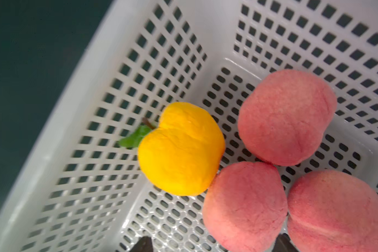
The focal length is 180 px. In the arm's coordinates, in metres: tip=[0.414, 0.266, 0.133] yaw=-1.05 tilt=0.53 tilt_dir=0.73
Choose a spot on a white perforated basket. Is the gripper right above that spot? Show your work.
White perforated basket: at (60, 164)
Where the gripper would land: (214, 219)
Offset right in the picture ≈ -0.099 m
Offset up in the picture ≈ 0.038 m
Picture right, in the arm's axes = (cos(yaw), sin(yaw)) = (cos(-1.05), sin(-1.05)) = (0.498, -0.867)
Picture up, in the arm's axes = (-sin(yaw), cos(yaw)) = (0.867, 0.498)
Move = offset right * picture right + offset up * picture up = -0.099 * (0.498, -0.867) + 0.038 * (0.867, 0.498) = (-0.016, 0.105) m
New position = tip + move = (0.414, 0.266) + (-0.016, 0.105) = (0.398, 0.371) m
Distance to move = sqrt((-0.016)^2 + 0.105^2) = 0.106 m
Lined up (within 0.02 m)? 0.106 >= 0.02, so no
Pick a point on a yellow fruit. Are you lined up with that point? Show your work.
Yellow fruit: at (180, 149)
Where the gripper would land: (214, 219)
Offset right in the picture ≈ -0.025 m
Offset up in the picture ≈ 0.049 m
Picture right, in the arm's axes = (cos(yaw), sin(yaw)) = (cos(-1.05), sin(-1.05)) = (0.498, -0.867)
Picture up, in the arm's axes = (-sin(yaw), cos(yaw)) = (0.867, 0.498)
Move = offset right * picture right + offset up * picture up = -0.025 * (0.498, -0.867) + 0.049 * (0.867, 0.498) = (0.030, 0.046) m
New position = tip + move = (0.414, 0.266) + (0.030, 0.046) = (0.444, 0.312) m
Distance to move = sqrt(0.030^2 + 0.046^2) = 0.055 m
Lined up (within 0.02 m)? 0.055 >= 0.02, so no
